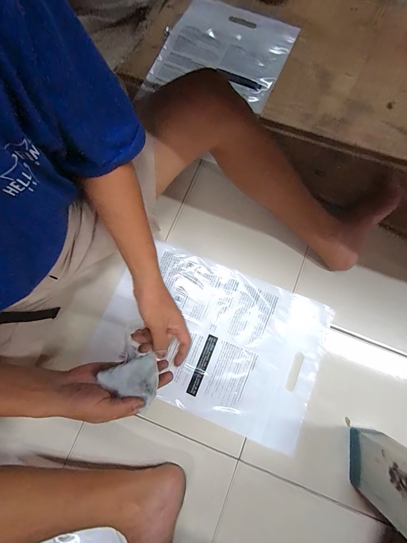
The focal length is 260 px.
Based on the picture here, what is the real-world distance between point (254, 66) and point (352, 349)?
72.2 centimetres

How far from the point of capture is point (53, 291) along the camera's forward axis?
1.458 feet

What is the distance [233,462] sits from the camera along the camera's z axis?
1.570ft

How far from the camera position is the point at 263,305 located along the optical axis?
54.5 cm

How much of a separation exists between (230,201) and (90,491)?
1.912ft

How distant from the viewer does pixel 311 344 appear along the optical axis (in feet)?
1.748

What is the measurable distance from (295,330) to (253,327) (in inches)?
3.38

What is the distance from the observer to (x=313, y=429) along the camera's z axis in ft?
1.671

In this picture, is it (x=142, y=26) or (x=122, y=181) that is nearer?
(x=122, y=181)

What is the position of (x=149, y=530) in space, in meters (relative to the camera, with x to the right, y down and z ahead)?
(-0.084, 0.401, 0.397)

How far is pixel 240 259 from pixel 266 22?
0.650 meters

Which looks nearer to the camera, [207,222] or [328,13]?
[207,222]

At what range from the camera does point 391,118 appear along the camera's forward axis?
63.6cm

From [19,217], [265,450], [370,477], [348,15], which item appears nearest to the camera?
[19,217]

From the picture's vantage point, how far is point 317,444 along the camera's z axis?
50.2 centimetres

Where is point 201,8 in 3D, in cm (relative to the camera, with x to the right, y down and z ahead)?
(-0.5, -71.4, 69.5)

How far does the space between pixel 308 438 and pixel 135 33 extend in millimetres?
1030

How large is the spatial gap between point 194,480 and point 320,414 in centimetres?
27.3

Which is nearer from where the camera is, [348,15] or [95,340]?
[95,340]

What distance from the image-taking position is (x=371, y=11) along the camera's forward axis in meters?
0.618

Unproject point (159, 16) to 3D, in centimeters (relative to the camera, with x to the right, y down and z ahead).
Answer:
(-11.3, -65.8, 66.0)

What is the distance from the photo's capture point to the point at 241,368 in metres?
0.517

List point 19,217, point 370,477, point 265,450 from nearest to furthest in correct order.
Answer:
point 19,217 → point 370,477 → point 265,450
